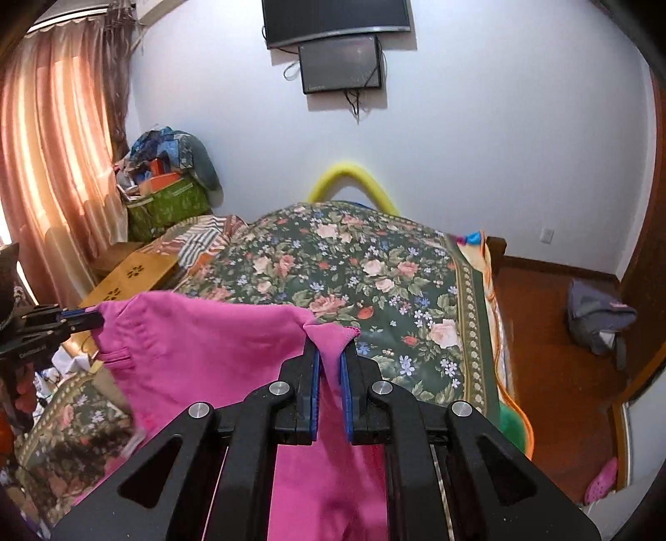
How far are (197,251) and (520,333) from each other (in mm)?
1465

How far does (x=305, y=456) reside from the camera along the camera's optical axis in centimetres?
10.5

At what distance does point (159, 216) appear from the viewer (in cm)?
132.5

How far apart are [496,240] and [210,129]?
1.691 meters

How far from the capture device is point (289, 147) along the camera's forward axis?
1329mm

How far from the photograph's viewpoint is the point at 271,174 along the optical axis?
1469 millimetres

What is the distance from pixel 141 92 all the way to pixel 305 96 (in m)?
1.475

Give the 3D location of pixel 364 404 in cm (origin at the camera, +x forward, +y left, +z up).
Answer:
(7.2, -1.2, -4.0)

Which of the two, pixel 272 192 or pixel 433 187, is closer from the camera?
pixel 433 187

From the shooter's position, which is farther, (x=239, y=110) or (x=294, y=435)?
(x=239, y=110)

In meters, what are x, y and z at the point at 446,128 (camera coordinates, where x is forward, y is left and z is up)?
(1.019, -0.600, 0.732)

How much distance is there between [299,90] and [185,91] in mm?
869

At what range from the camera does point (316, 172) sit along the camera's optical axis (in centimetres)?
138.2

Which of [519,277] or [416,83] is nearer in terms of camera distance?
[416,83]

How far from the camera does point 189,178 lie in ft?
4.809

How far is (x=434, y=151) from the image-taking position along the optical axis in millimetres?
1115

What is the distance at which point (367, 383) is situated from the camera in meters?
0.081
